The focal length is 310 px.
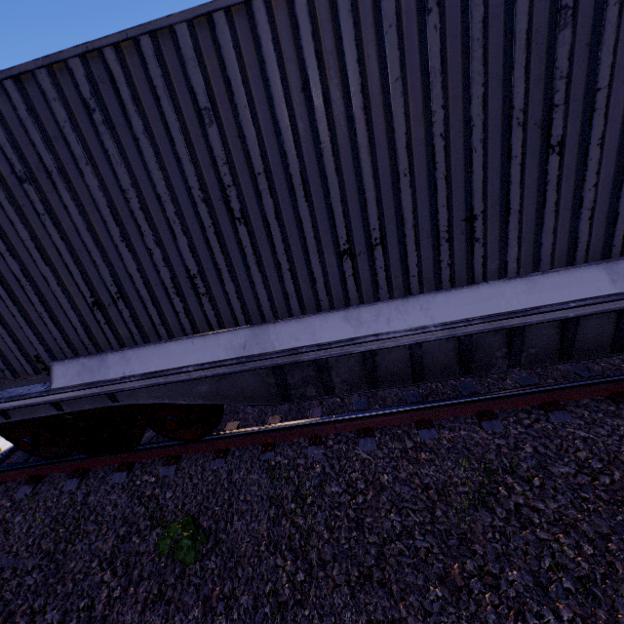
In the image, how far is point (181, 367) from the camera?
10.2 ft

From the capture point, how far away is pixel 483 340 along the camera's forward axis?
297cm

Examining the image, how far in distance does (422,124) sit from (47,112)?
2.91 metres

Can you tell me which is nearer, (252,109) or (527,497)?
(252,109)

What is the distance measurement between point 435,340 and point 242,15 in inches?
114

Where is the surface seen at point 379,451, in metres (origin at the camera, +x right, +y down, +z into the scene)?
(0.75, 1.55, 3.45)

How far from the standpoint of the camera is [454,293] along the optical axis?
9.22 ft

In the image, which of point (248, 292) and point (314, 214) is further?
point (248, 292)

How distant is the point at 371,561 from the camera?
261 cm

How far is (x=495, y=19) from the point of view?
209 cm

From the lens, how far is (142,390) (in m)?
3.41

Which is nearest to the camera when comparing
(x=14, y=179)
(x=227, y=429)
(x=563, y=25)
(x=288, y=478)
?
(x=563, y=25)

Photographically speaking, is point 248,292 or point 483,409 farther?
point 483,409

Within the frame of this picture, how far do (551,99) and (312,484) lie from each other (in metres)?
3.93

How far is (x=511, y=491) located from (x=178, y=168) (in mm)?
4073

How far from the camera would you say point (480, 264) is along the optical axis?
2.75 meters

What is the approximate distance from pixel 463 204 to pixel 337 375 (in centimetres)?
194

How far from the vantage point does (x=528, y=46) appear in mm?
2131

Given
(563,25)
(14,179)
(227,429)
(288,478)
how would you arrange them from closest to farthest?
(563,25), (14,179), (288,478), (227,429)

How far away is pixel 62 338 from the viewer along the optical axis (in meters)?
3.27

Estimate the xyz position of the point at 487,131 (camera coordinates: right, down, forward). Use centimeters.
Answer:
(133, -137, 236)

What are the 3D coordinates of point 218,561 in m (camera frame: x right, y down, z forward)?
(-0.86, 2.30, 2.88)

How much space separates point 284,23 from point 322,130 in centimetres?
70
